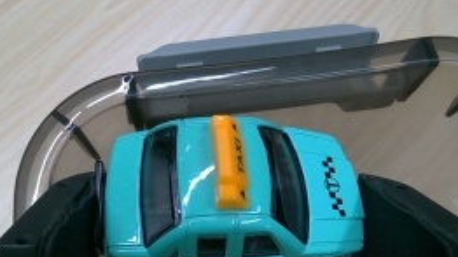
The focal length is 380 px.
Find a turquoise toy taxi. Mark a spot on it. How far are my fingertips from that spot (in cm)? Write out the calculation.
Where the fingertips would meet: at (227, 205), depth ≈ 11.4 cm
Turquoise toy taxi: at (228, 203), depth ≈ 7.7 cm
Forward = object depth - fingertip depth = 7.7 - 11.4 = -3.7 cm
Right of the fingertips ≈ -0.3 cm
Down from the fingertips ≈ -0.3 cm
Straight-line distance = √(forward² + right² + down²) = √((-3.7)² + (-0.3)² + (-0.3)²) = 3.7 cm
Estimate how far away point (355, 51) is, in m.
0.12
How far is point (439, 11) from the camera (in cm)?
27.5
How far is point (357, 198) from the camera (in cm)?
9.1
